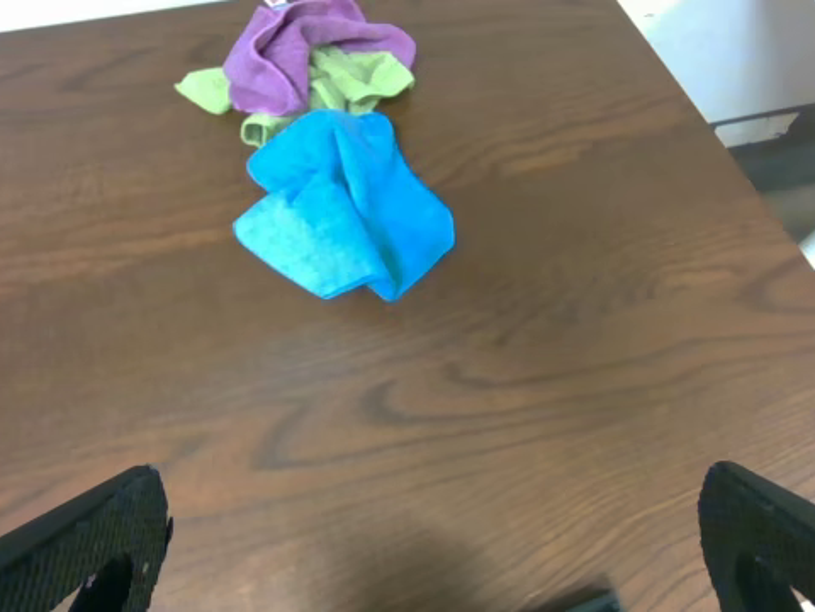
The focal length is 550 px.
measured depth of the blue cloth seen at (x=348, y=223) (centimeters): 47.9
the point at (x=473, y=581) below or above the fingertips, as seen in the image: below
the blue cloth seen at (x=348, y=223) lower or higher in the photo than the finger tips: higher
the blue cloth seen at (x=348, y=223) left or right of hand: left
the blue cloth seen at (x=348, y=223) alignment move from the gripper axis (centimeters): 6.8 left; 6.5 down
